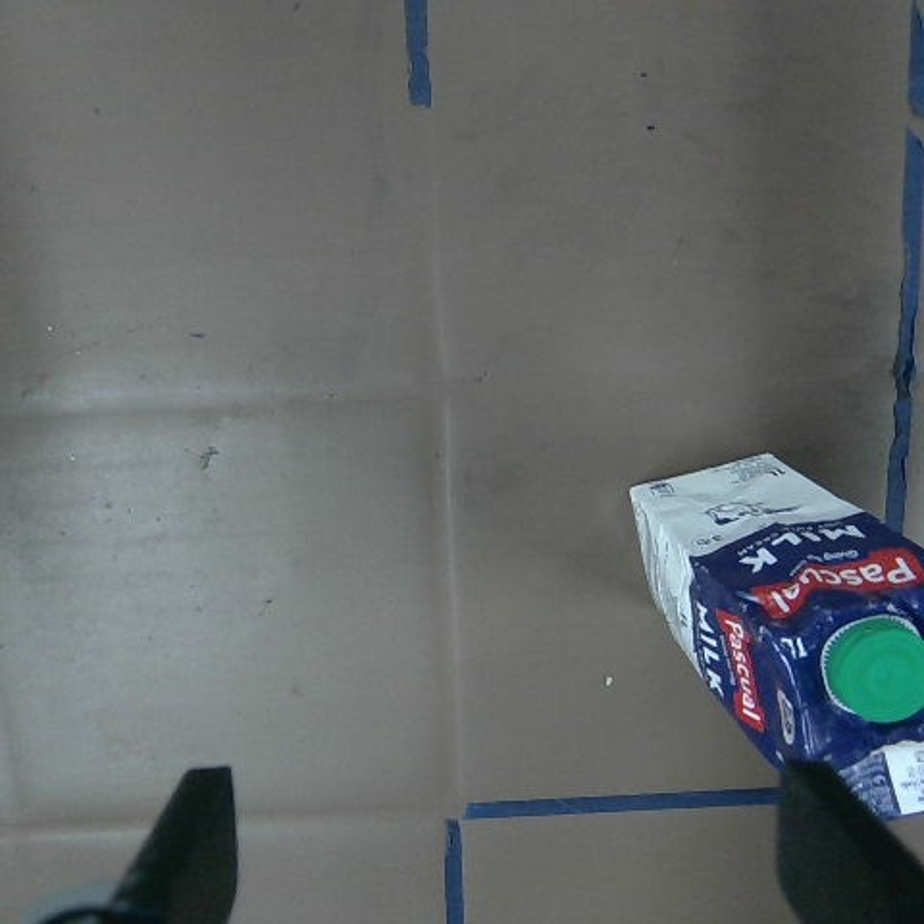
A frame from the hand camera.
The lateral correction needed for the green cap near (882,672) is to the right.
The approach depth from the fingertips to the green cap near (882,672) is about 4.6 in.
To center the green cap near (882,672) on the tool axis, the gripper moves 5.0 in to the right and 0.8 in down.
